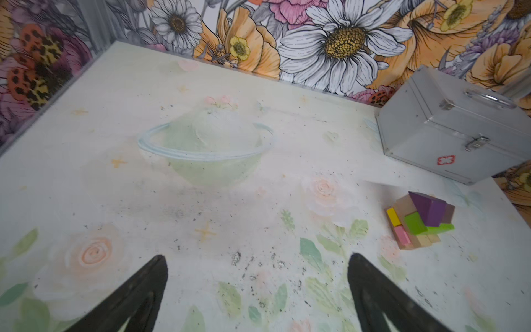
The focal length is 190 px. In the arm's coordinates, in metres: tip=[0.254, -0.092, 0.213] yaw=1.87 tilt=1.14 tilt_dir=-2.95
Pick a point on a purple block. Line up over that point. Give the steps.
Purple block: at (430, 206)
Spot straight below the gripper: (224, 299)
Offset right in the image ≈ 0.307 m
Offset up in the image ≈ 0.106 m
Image right, in the arm's axes = (cos(yaw), sin(yaw)) = (cos(1.87), sin(1.87)) = (-0.295, 0.956)
Image up, in the arm's axes = (-sin(yaw), cos(yaw)) = (-0.956, -0.295)
Move = offset right × image right + offset up × image up = 0.307 × (-0.295, 0.956) + 0.106 × (-0.956, -0.295) = (-0.192, 0.262) m
Target = tip + move = (0.254, -0.092) + (-0.192, 0.262) = (0.062, 0.170) m
Distance to move = √((-0.192)² + 0.262²) = 0.325 m
Already lined up (within 0.02 m)? 0.325 ≥ 0.02, so no
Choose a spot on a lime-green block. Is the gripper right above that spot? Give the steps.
Lime-green block: at (417, 228)
Spot straight below the gripper: (224, 299)
Offset right in the image ≈ 0.303 m
Offset up in the image ≈ 0.084 m
Image right, in the arm's axes = (cos(yaw), sin(yaw)) = (cos(1.87), sin(1.87)) = (-0.295, 0.956)
Image up, in the arm's axes = (-sin(yaw), cos(yaw)) = (-0.956, -0.295)
Move = offset right × image right + offset up × image up = 0.303 × (-0.295, 0.956) + 0.084 × (-0.956, -0.295) = (-0.170, 0.265) m
Target = tip + move = (0.254, -0.092) + (-0.170, 0.265) = (0.084, 0.173) m
Distance to move = √((-0.170)² + 0.265²) = 0.315 m
Lined up (within 0.02 m)? 0.315 ≥ 0.02, so no
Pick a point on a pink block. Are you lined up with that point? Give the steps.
Pink block: at (402, 236)
Spot straight below the gripper: (224, 299)
Offset right in the image ≈ 0.308 m
Offset up in the image ≈ 0.084 m
Image right, in the arm's axes = (cos(yaw), sin(yaw)) = (cos(1.87), sin(1.87)) = (-0.295, 0.956)
Image up, in the arm's axes = (-sin(yaw), cos(yaw)) = (-0.956, -0.295)
Move = offset right × image right + offset up × image up = 0.308 × (-0.295, 0.956) + 0.084 × (-0.956, -0.295) = (-0.171, 0.270) m
Target = tip + move = (0.254, -0.092) + (-0.171, 0.270) = (0.083, 0.178) m
Distance to move = √((-0.171)² + 0.270²) = 0.320 m
Lined up (within 0.02 m)? 0.320 ≥ 0.02, so no
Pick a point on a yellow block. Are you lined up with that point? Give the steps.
Yellow block: at (393, 217)
Spot straight below the gripper: (224, 299)
Offset right in the image ≈ 0.309 m
Offset up in the image ≈ 0.118 m
Image right, in the arm's axes = (cos(yaw), sin(yaw)) = (cos(1.87), sin(1.87)) = (-0.295, 0.956)
Image up, in the arm's axes = (-sin(yaw), cos(yaw)) = (-0.956, -0.295)
Move = offset right × image right + offset up × image up = 0.309 × (-0.295, 0.956) + 0.118 × (-0.956, -0.295) = (-0.204, 0.261) m
Target = tip + move = (0.254, -0.092) + (-0.204, 0.261) = (0.050, 0.169) m
Distance to move = √((-0.204)² + 0.261²) = 0.331 m
Lined up (within 0.02 m)? 0.331 ≥ 0.02, so no
